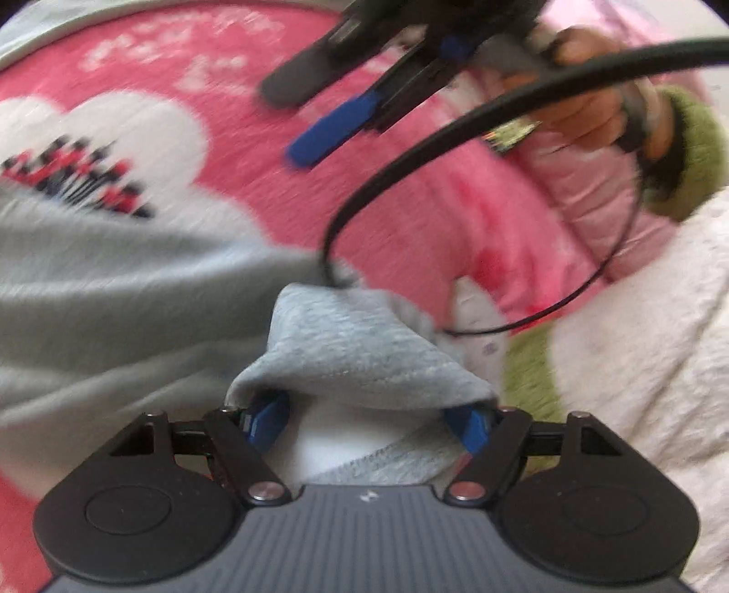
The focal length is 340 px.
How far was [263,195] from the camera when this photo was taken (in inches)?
7.31

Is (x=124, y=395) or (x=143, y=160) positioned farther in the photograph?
(x=143, y=160)

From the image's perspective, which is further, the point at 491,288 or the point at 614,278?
the point at 614,278

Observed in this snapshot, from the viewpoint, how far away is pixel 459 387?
11.0 cm

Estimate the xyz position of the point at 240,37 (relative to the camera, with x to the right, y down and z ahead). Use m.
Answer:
(-0.120, -0.254, 0.221)

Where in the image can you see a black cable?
(410, 154)

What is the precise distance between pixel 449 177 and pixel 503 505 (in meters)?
0.33

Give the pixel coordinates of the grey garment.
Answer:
[359,346]

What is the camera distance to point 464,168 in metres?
0.36

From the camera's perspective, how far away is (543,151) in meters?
0.45

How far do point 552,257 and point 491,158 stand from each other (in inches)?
6.63

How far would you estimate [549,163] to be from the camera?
45.5 centimetres

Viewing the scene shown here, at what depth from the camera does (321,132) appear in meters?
0.11

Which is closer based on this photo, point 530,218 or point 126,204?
point 126,204

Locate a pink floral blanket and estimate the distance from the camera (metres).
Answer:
(283, 192), 0.195 metres

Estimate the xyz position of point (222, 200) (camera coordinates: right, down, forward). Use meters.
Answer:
(-0.082, -0.060, 0.168)

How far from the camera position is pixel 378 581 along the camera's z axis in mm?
38

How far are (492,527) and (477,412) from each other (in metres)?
0.06

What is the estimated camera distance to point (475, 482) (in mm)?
62

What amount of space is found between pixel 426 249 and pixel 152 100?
23.5 cm
